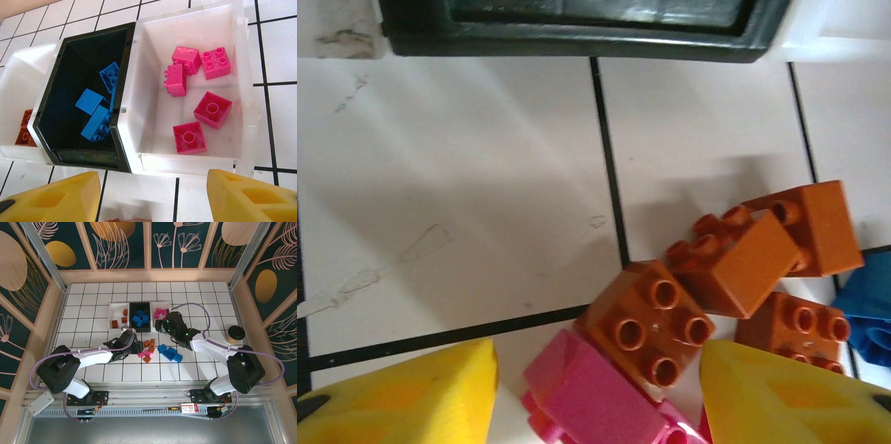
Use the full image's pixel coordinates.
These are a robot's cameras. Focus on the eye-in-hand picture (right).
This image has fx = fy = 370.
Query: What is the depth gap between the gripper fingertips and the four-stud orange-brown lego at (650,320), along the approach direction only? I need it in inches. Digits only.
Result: 0.7
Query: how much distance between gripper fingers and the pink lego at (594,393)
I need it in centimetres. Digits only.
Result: 0.9
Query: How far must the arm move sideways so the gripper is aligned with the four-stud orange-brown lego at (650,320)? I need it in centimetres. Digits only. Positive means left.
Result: -1.6
